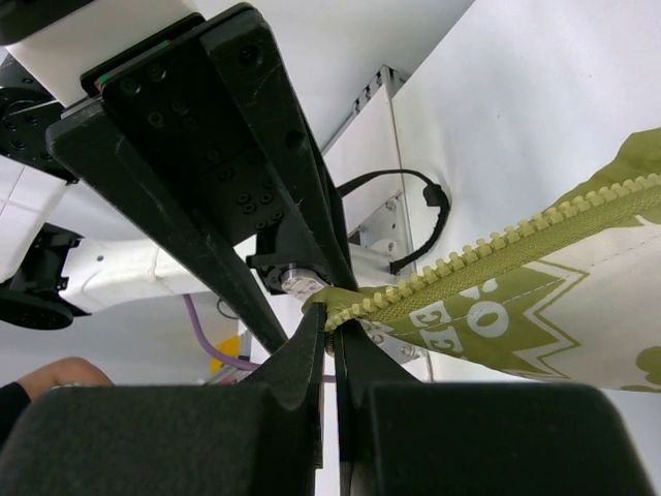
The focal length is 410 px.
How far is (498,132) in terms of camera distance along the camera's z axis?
15.24 inches

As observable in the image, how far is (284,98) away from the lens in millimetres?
144

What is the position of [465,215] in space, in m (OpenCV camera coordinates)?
(0.126, -0.037, 0.401)

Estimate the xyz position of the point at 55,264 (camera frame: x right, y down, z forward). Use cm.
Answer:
(-27.7, 1.1, 39.4)

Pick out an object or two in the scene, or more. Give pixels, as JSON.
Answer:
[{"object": "pale zipper teeth", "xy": [496, 248]}]

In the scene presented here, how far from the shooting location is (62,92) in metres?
0.129

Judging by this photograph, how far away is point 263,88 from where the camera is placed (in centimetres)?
14.0

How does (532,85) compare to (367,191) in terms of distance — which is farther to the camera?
(367,191)

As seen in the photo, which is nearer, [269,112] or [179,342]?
[269,112]

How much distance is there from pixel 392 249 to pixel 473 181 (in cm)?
12.3

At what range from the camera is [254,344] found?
828 mm

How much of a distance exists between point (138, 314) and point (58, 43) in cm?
155.6

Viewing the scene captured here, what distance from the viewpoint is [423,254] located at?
442mm

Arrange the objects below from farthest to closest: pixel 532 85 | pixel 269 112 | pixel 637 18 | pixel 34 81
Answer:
pixel 532 85
pixel 637 18
pixel 34 81
pixel 269 112

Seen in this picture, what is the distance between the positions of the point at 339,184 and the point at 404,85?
183mm

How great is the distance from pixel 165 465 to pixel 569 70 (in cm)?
40.2

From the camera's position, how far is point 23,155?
0.241m

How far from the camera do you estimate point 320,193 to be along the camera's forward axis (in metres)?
0.158
